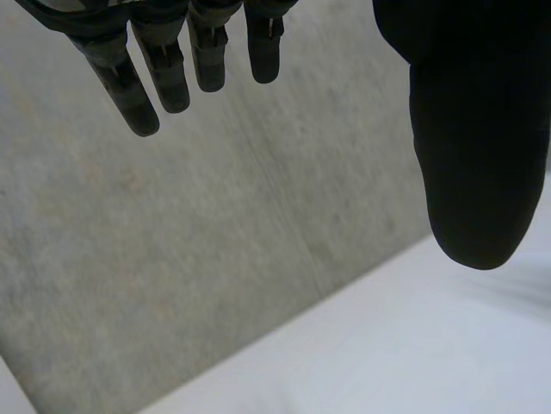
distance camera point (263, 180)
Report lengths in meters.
It's about 0.703 m away.
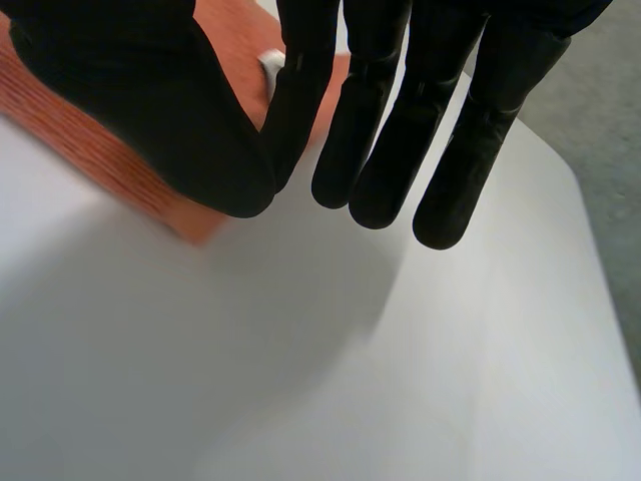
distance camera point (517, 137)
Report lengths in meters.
It's about 0.504 m away.
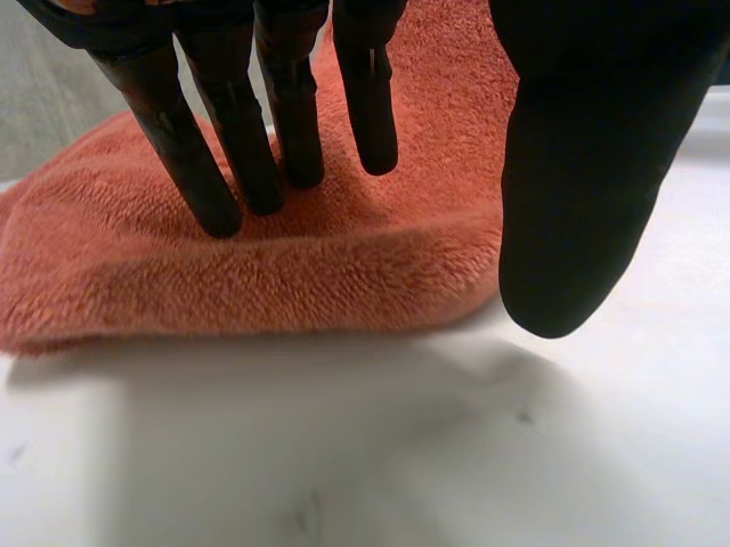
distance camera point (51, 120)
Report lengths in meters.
It's about 0.569 m away.
